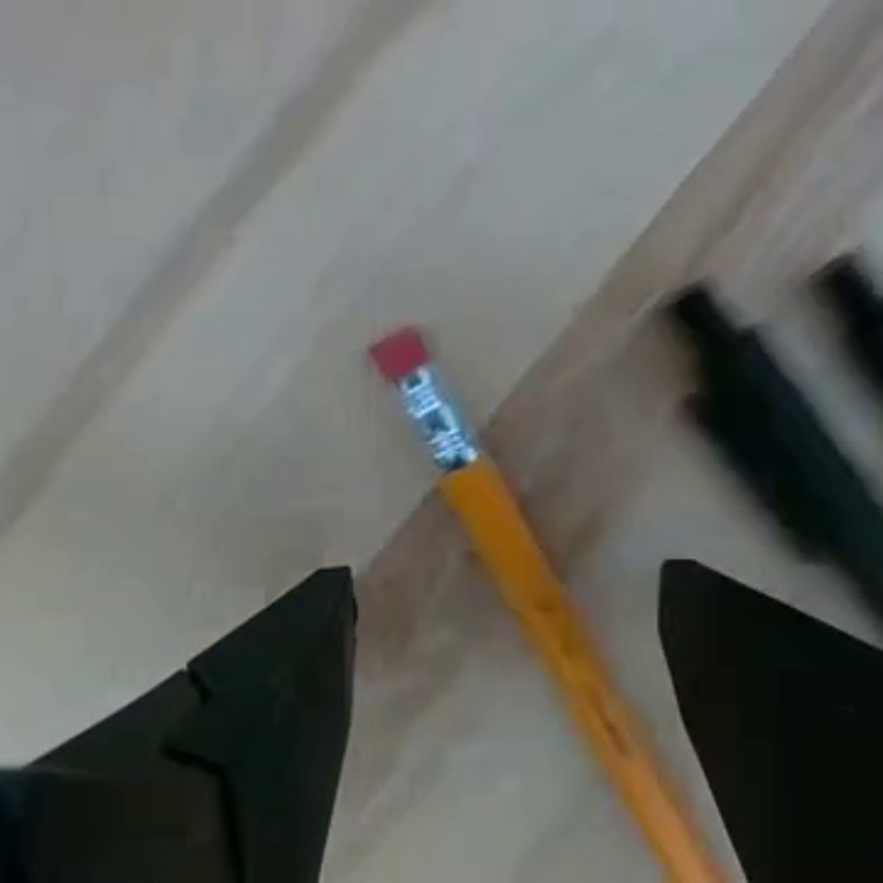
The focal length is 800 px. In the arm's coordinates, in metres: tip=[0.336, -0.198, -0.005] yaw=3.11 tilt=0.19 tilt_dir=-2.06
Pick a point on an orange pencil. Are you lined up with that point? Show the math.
Orange pencil: at (533, 577)
Going straight down, the gripper lands at: (501, 588)
Gap right in the picture ~ 0.004 m
Gap up in the picture ~ 0.002 m
Picture right, in the arm's axes = (cos(yaw), sin(yaw)) = (cos(3.11), sin(3.11)) = (-1.000, 0.032)
Picture up, in the arm's axes = (-sin(yaw), cos(yaw)) = (-0.032, -1.000)
Move = gap right * picture right + gap up * picture up = 0.004 * (-1.000, 0.032) + 0.002 * (-0.032, -1.000) = (-0.004, -0.002) m
New position = tip + move = (0.336, -0.198) + (-0.004, -0.002) = (0.332, -0.200) m
Length of the move = sqrt((-0.004)**2 + (-0.002)**2) = 0.004 m
Lined up (within 0.02 m)? 0.004 < 0.02, so yes
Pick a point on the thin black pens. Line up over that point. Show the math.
Thin black pens: at (815, 494)
Going straight down, the gripper lands at: (501, 588)
Gap right in the picture ~ 0.042 m
Gap up in the picture ~ 0.013 m
Picture right, in the arm's axes = (cos(yaw), sin(yaw)) = (cos(3.11), sin(3.11)) = (-1.000, 0.032)
Picture up, in the arm's axes = (-sin(yaw), cos(yaw)) = (-0.032, -1.000)
Move = gap right * picture right + gap up * picture up = 0.042 * (-1.000, 0.032) + 0.013 * (-0.032, -1.000) = (-0.042, -0.012) m
New position = tip + move = (0.336, -0.198) + (-0.042, -0.012) = (0.294, -0.210) m
Length of the move = sqrt((-0.042)**2 + (-0.012)**2) = 0.044 m
Lined up before the move (within 0.02 m)? 0.044 >= 0.02, so no
